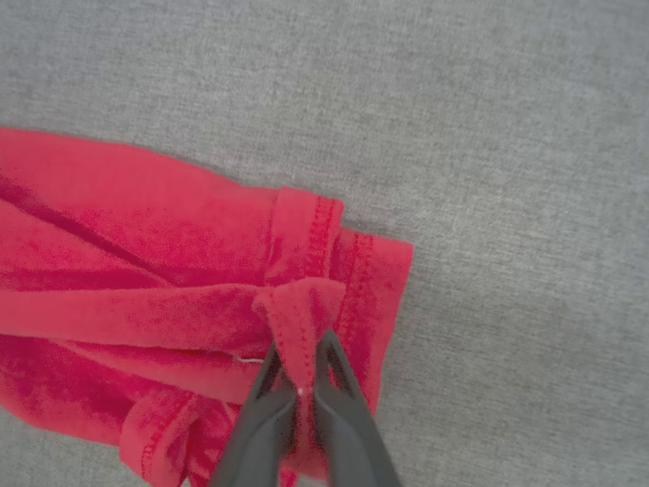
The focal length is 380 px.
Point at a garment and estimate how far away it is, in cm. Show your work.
Pixel: (37, 276)
Opposite edges: (43, 428), (117, 144)
Size in pixels = √((117 − 43)² + (428 − 144)²) = 293 px
Actual size ≈ 10.5 cm
Depth = focal length × actual size ÷ size in pixels = 380 × 10.5 ÷ 293 = 13.6 cm
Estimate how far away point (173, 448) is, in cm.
11.7
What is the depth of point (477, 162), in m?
0.129
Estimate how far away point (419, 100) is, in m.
0.132
